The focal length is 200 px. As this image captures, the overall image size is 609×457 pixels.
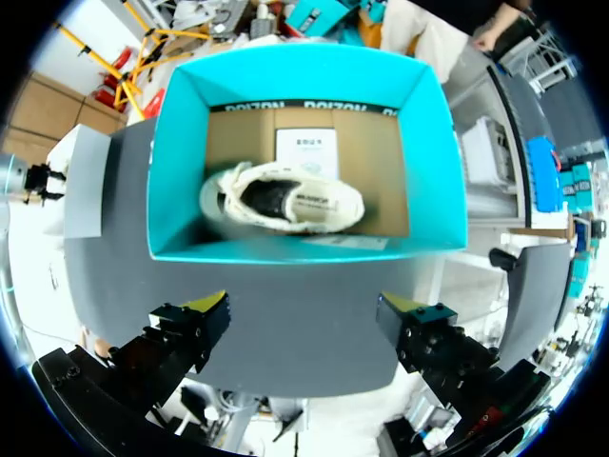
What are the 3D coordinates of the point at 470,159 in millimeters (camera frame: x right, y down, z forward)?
(401, -162, 348)

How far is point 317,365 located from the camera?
1.159 feet

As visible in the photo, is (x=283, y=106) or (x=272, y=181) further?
(x=283, y=106)

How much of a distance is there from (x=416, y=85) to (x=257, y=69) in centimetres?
26.4

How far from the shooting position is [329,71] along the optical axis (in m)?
0.246

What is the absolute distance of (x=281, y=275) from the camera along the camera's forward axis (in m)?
0.348

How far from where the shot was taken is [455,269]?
35.7 centimetres

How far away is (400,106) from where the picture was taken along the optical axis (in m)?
0.309

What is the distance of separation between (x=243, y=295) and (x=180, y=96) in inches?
14.28

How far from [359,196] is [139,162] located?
489mm

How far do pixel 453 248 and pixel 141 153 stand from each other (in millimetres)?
624

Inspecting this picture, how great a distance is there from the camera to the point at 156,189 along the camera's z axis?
0.670ft

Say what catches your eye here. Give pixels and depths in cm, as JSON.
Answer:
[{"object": "teal box", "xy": [172, 190], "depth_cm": 24.2}, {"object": "paper sheet", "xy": [306, 147], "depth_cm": 34.5}]

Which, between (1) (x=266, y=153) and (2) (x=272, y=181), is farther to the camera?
(1) (x=266, y=153)

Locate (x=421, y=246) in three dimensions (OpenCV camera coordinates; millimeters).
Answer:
(151, 26, 232)

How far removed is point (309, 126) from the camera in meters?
0.343

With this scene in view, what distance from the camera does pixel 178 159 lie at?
25.0cm

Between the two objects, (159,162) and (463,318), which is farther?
(463,318)
